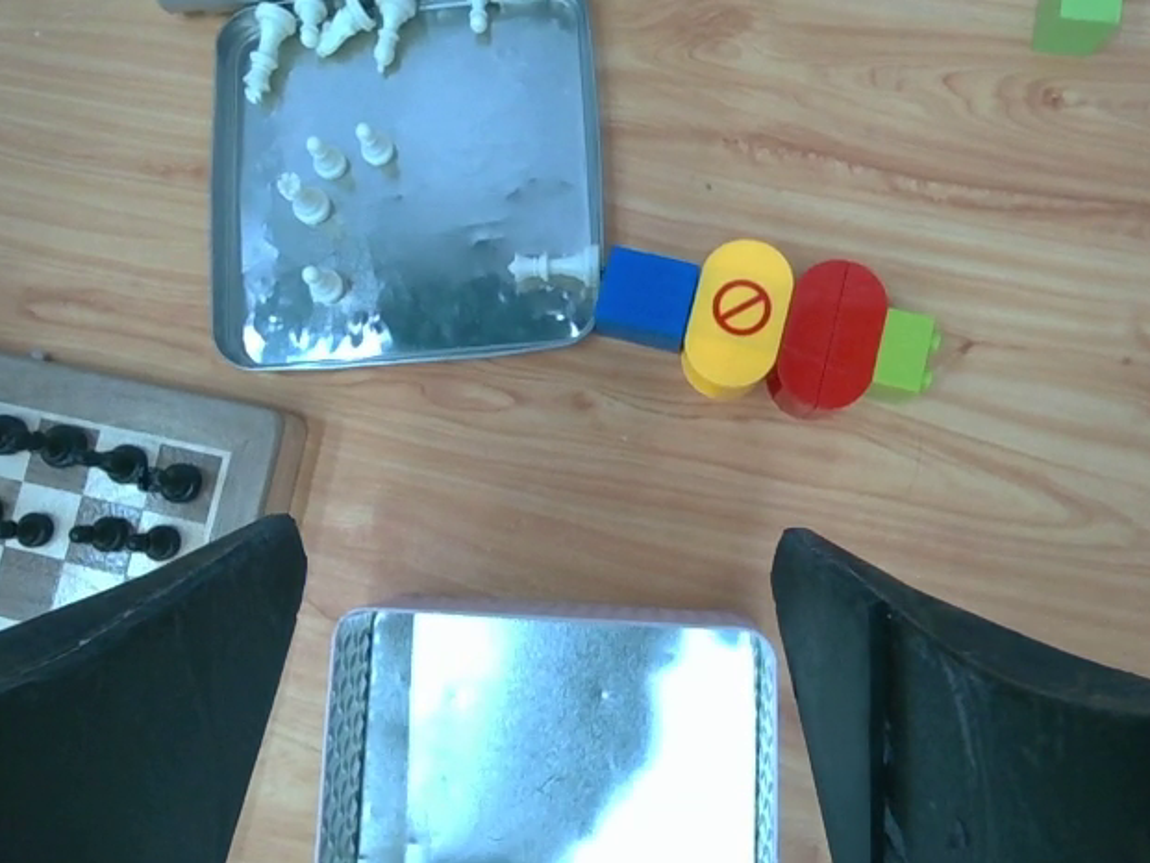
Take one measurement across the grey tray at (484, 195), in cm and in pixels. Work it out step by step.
True span ≈ 19.0 cm
Edges: (214, 192), (601, 175)
Span in the image = √((601 - 214)² + (192 - 175)²) = 387 px
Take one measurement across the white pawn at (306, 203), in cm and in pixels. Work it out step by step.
True span ≈ 2.7 cm
Edges: (277, 184), (327, 217)
Span in the image = √((327 - 277)² + (217 - 184)²) = 60 px
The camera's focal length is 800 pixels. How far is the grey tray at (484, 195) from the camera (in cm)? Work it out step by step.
Distance from the camera = focal length × true span / span in the image = 800 × 19.0 / 387 = 39.3 cm
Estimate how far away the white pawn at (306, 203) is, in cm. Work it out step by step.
Distance from the camera = focal length × true span / span in the image = 800 × 2.7 / 60 = 36.0 cm
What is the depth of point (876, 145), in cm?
36.2
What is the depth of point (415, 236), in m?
0.376
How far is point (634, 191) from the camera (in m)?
0.371
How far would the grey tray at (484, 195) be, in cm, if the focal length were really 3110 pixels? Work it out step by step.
Distance from the camera = focal length × true span / span in the image = 3110 × 19.0 / 387 = 152.7 cm
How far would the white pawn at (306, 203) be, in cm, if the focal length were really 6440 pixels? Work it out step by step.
Distance from the camera = focal length × true span / span in the image = 6440 × 2.7 / 60 = 289.8 cm
